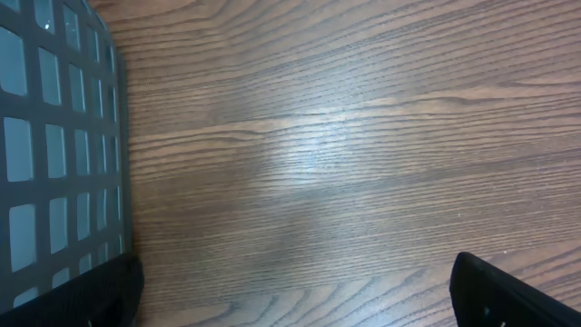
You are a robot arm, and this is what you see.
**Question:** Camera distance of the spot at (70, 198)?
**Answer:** 16.1 centimeters

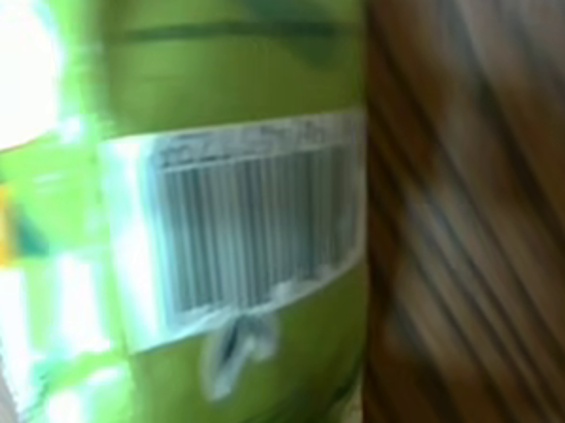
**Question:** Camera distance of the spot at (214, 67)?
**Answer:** 6.1 centimeters

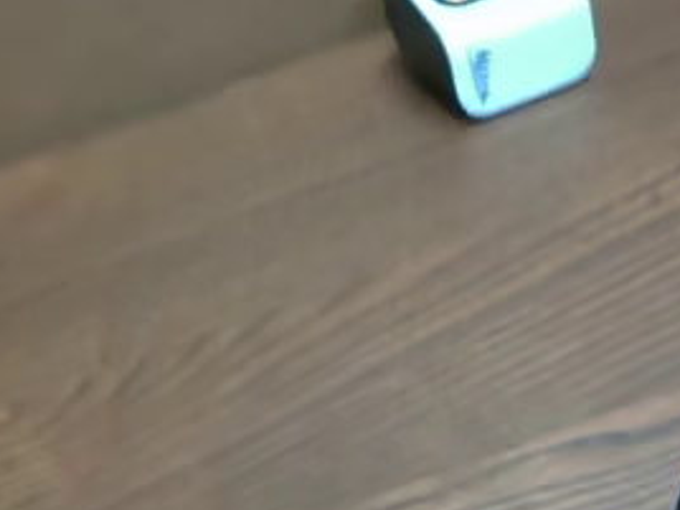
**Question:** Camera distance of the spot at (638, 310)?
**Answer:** 35.7 centimeters

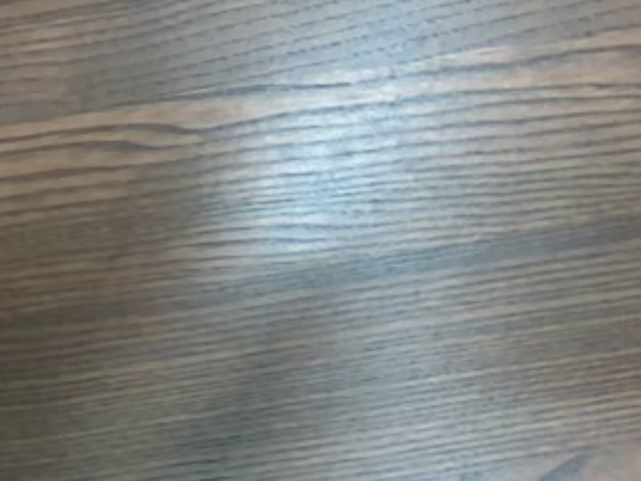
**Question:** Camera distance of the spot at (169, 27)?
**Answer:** 25.8 centimeters

